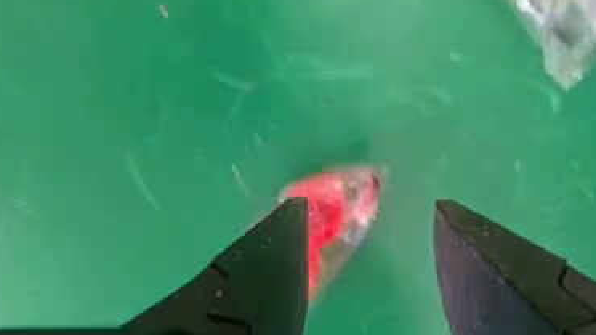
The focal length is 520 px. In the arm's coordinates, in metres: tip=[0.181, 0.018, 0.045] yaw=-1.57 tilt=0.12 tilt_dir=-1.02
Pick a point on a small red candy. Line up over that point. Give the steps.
Small red candy: pixel (330, 210)
Going straight down, the gripper lands at: (342, 144)
Gap right in the image ~ -0.005 m
Gap up in the image ~ -0.015 m
Image right, in the arm's axes = (cos(yaw), sin(yaw)) = (cos(-1.57), sin(-1.57)) = (0.001, -1.000)
Image up, in the arm's axes = (-sin(yaw), cos(yaw)) = (1.000, 0.001)
Move = gap right * image right + gap up * image up = -0.005 * (0.001, -1.000) + (-0.015) * (1.000, 0.001) = (-0.015, 0.005) m
Target = tip + move = (0.181, 0.018) + (-0.015, 0.005) = (0.166, 0.023) m
Distance to move = sqrt((-0.015)**2 + 0.005**2) = 0.016 m
Lined up to begin with (within 0.02 m)? 0.016 < 0.02, so yes
